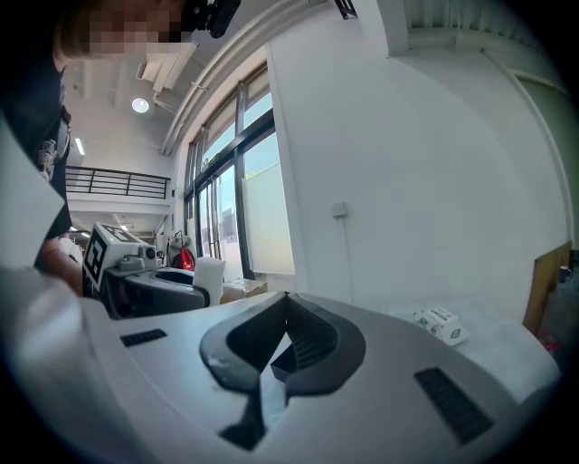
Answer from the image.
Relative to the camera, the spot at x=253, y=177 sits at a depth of 1.73 meters.
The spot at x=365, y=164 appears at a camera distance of 0.70 meters.
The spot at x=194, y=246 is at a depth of 2.63 meters.
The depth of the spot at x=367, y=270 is 0.70 meters.
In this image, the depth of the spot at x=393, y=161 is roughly 0.61 meters.
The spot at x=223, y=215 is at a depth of 2.09 meters.
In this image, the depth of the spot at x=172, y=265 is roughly 2.21 meters.
